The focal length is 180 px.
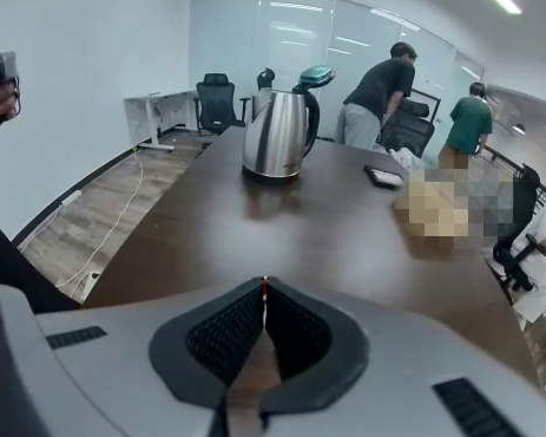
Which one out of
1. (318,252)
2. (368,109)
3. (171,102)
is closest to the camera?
(318,252)

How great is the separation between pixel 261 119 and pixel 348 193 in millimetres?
287

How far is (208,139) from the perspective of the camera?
261.4cm

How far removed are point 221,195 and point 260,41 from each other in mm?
2987

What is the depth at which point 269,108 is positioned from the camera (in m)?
0.318

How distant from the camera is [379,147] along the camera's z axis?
138.2 centimetres

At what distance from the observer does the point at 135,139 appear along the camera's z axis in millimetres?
1987

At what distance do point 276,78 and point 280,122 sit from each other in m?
2.769

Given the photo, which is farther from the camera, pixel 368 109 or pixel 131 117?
pixel 131 117

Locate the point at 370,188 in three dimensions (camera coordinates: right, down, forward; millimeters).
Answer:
(290, -83, 484)

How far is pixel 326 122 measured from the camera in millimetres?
2671

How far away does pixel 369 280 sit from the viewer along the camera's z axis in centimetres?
26.7

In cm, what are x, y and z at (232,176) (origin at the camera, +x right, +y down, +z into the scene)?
(-10.1, -10.4, 43.1)

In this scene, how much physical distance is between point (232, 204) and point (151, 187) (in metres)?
1.704

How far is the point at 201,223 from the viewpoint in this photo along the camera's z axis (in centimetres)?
30.8

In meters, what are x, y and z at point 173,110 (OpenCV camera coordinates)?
(-1.745, -1.844, 2.515)

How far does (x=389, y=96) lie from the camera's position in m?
0.942

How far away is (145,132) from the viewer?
2.138m

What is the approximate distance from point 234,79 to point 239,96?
29.2 centimetres

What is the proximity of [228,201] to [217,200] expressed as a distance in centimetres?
2.3

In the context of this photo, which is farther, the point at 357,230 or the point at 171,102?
the point at 171,102

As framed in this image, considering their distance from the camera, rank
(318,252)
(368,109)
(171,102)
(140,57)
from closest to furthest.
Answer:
(318,252), (368,109), (140,57), (171,102)

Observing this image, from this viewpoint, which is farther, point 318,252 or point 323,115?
point 323,115
